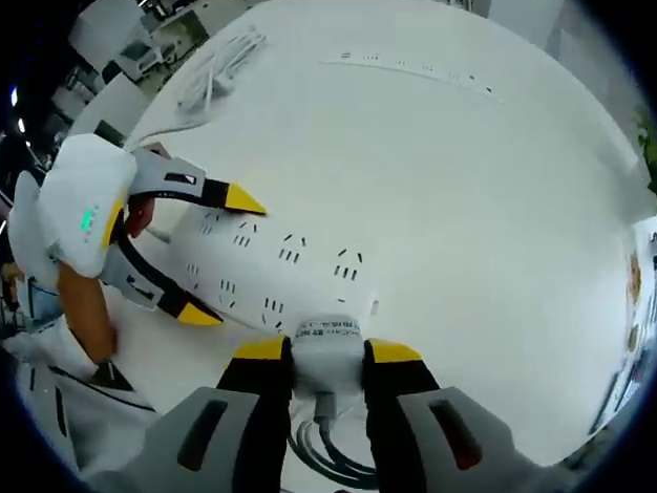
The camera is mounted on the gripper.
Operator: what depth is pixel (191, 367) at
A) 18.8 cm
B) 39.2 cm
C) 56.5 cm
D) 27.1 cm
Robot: A) 18.8 cm
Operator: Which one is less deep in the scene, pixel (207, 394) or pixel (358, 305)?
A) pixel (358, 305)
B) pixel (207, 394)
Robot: B) pixel (207, 394)
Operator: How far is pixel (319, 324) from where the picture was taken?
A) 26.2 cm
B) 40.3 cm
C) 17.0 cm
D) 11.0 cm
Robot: D) 11.0 cm
